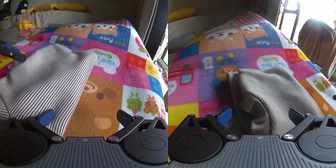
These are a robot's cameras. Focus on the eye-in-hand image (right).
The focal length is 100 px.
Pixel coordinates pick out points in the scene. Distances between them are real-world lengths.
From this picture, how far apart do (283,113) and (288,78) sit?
116 millimetres

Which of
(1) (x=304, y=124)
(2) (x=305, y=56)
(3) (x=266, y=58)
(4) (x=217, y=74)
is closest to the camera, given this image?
(1) (x=304, y=124)

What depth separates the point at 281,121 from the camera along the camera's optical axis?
159 mm

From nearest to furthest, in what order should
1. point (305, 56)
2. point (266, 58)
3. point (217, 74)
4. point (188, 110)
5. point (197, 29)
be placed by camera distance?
1. point (188, 110)
2. point (217, 74)
3. point (266, 58)
4. point (305, 56)
5. point (197, 29)

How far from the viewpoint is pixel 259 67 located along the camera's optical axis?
360 mm

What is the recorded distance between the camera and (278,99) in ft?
0.698

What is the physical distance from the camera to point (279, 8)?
0.534 m

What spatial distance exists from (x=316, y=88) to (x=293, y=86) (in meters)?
0.160

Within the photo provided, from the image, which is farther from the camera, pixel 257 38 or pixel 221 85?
pixel 257 38

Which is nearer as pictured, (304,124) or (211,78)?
(304,124)

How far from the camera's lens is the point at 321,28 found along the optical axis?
27.92 inches

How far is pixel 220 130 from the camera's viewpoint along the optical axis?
6.6 cm

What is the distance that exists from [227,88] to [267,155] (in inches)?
9.14

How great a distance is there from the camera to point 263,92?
0.217 m

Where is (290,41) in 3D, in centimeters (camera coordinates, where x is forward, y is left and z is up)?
(47.3, -20.7, 23.7)

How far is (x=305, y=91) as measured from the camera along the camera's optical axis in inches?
9.30

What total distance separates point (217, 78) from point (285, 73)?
0.202m

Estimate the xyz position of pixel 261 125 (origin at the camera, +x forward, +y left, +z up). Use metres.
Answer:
(0.146, -0.015, -0.067)

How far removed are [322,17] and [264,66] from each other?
224.1 cm

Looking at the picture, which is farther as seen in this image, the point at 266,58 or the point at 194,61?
the point at 266,58

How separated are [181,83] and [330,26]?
1241 mm

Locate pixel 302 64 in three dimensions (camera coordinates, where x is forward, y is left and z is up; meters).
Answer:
(0.409, -0.239, 0.093)

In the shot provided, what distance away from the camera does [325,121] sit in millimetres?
67
